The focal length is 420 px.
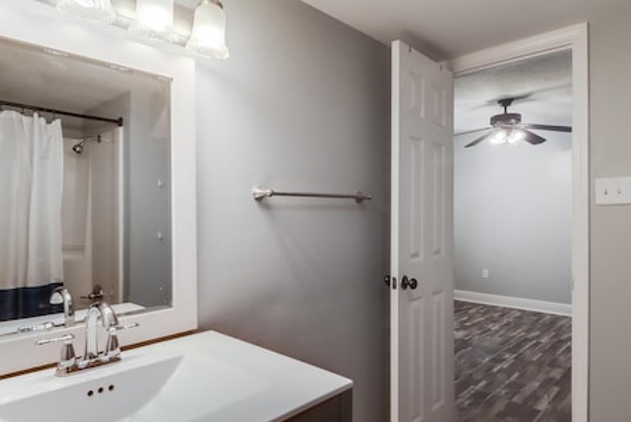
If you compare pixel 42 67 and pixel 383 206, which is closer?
pixel 42 67

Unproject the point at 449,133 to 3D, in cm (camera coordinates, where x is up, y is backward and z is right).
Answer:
(41, -233, 72)

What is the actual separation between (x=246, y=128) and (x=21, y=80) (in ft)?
2.24

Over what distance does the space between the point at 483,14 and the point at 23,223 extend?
1.91 m

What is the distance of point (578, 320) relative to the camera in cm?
195

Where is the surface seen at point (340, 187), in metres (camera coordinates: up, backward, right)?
(0.10, -1.90, 0.11)

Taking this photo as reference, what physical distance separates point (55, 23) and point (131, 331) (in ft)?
2.77

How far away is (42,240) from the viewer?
1056mm

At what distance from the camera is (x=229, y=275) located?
1432 millimetres

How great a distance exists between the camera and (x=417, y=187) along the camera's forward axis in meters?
2.04

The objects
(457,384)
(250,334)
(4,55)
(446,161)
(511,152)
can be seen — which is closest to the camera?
(4,55)

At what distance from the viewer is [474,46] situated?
2250 millimetres

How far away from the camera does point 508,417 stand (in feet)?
8.22

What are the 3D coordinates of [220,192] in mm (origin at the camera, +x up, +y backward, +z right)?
(60, -1420, -327)

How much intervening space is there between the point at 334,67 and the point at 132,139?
3.23ft

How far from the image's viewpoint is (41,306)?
1.04m

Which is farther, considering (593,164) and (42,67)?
(593,164)

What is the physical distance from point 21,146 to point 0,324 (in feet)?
1.46

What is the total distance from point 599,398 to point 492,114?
3.15 m

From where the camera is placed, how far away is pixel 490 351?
372cm

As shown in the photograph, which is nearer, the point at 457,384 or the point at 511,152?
the point at 457,384

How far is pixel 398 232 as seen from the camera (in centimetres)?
187

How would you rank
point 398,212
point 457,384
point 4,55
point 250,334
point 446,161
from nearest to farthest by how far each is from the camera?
point 4,55 → point 250,334 → point 398,212 → point 446,161 → point 457,384
